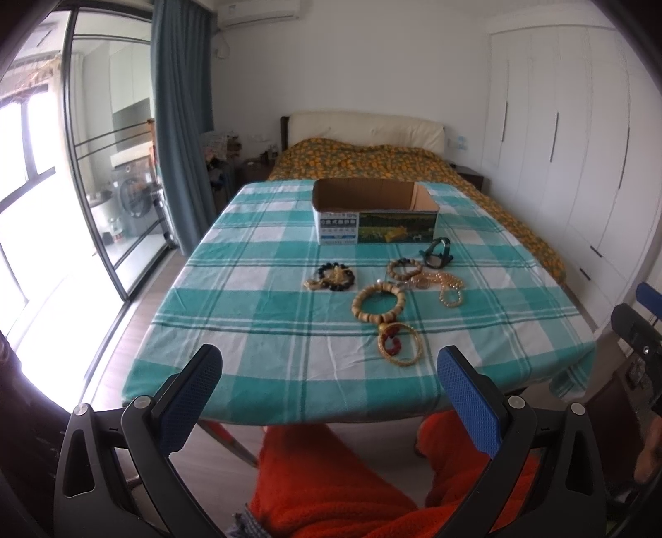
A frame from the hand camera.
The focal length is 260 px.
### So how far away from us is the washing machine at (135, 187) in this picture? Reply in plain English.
Depth: 181.0 centimeters.

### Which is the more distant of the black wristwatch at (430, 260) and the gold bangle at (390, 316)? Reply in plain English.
The black wristwatch, by depth.

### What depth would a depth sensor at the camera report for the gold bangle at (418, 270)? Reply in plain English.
Roughly 47.6 centimeters from the viewpoint.

